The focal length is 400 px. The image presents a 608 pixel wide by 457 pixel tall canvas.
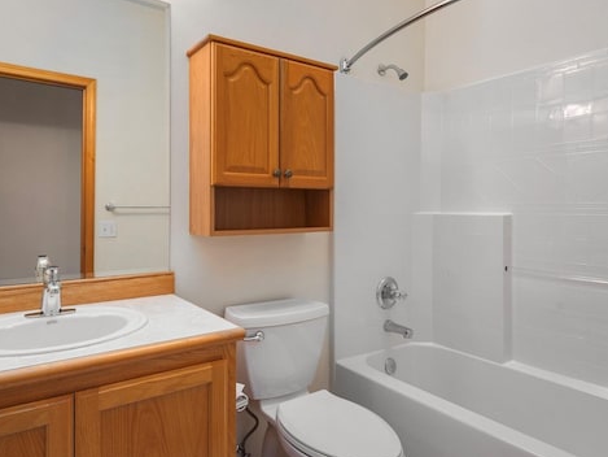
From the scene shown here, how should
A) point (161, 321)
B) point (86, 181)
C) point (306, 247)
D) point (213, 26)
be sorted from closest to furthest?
point (161, 321)
point (86, 181)
point (213, 26)
point (306, 247)

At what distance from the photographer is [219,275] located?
1.74m

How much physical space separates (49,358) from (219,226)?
94cm

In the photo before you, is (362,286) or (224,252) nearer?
(224,252)

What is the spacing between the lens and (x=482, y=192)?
2.31 meters

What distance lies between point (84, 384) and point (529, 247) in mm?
2044

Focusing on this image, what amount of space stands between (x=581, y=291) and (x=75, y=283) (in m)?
2.13

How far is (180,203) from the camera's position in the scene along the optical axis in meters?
1.63

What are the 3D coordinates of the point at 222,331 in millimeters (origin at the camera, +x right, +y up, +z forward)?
(-234, -292, 1124)

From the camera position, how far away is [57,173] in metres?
1.38

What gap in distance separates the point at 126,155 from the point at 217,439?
3.47ft

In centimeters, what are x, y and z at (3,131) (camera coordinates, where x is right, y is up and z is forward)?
(-102, 33, 128)

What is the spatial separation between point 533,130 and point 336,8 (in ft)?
3.82

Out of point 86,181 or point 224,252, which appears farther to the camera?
point 224,252

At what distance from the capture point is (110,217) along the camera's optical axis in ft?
4.84

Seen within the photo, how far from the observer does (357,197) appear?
2196 millimetres

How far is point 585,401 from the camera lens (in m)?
1.85

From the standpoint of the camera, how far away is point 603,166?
6.19 feet

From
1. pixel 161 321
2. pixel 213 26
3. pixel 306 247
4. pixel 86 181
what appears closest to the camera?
pixel 161 321

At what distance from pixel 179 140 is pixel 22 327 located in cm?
88

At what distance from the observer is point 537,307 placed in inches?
82.4

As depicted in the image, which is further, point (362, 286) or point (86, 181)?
point (362, 286)

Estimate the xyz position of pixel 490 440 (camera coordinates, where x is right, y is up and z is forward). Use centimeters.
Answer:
(64, -73, 147)
